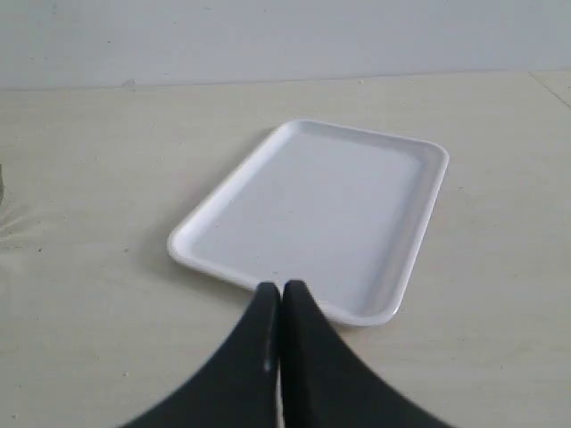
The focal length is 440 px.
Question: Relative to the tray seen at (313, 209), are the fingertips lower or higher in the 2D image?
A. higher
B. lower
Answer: B. lower

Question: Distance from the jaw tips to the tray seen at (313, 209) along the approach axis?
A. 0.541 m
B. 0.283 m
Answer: B. 0.283 m

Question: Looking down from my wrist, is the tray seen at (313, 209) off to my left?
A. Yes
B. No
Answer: B. No

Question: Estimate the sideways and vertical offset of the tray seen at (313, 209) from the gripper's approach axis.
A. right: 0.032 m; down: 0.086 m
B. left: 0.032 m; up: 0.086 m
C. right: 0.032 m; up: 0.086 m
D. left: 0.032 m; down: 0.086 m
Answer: A. right: 0.032 m; down: 0.086 m

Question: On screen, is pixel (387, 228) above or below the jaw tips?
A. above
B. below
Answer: A. above

